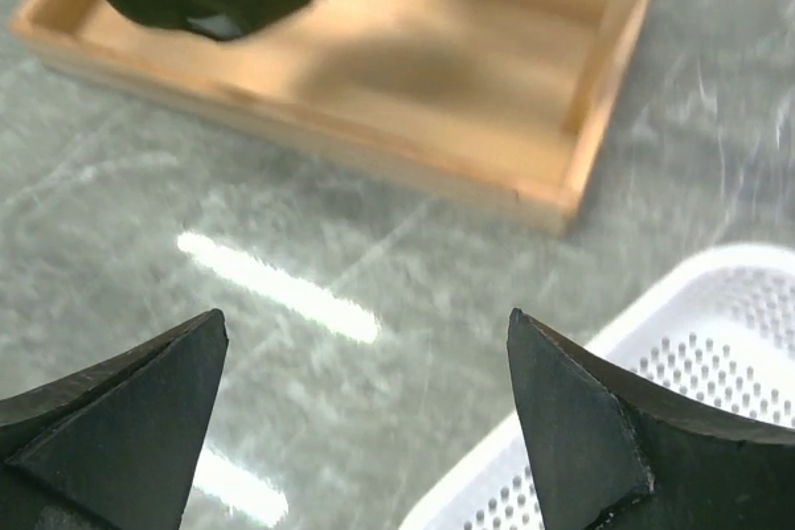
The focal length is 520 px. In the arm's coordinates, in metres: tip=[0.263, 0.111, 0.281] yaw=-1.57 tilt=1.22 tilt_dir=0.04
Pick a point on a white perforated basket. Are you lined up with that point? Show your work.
White perforated basket: pixel (689, 381)
Where the gripper would land if lowered straight down: (418, 401)
Error right in the image ≈ 0.202 m
Error up in the image ≈ 0.012 m
Image right, in the arm's axes = (cos(yaw), sin(yaw)) = (cos(-1.57), sin(-1.57)) = (0.001, -1.000)
Image up, in the arm's axes = (-sin(yaw), cos(yaw)) = (1.000, 0.001)
Move = error right * image right + error up * image up = 0.202 * (0.001, -1.000) + 0.012 * (1.000, 0.001) = (0.012, -0.202) m
Goal = tip + move = (0.263, 0.111) + (0.012, -0.202) = (0.275, -0.091) m
Length of the move = sqrt(0.012^2 + (-0.202)^2) = 0.202 m
Lined up (within 0.02 m)? 0.202 >= 0.02, so no
